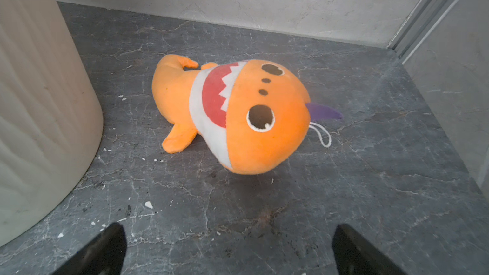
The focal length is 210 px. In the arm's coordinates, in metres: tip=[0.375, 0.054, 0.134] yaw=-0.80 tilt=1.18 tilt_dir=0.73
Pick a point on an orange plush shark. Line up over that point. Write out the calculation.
Orange plush shark: pixel (242, 103)
Where the gripper would land: (214, 270)
Gap right in the image ≈ 0.017 m
Gap up in the image ≈ 0.103 m
Image right, in the arm's axes = (cos(yaw), sin(yaw)) = (cos(-0.80), sin(-0.80)) = (0.697, -0.717)
Image up, in the arm's axes = (-sin(yaw), cos(yaw)) = (0.717, 0.697)
Move = gap right * image right + gap up * image up = 0.017 * (0.697, -0.717) + 0.103 * (0.717, 0.697) = (0.086, 0.060) m
New position = tip + move = (0.375, 0.054) + (0.086, 0.060) = (0.461, 0.114) m
Length of the move = sqrt(0.086^2 + 0.060^2) = 0.105 m
Lined up before moving (within 0.02 m)? 0.105 >= 0.02, so no
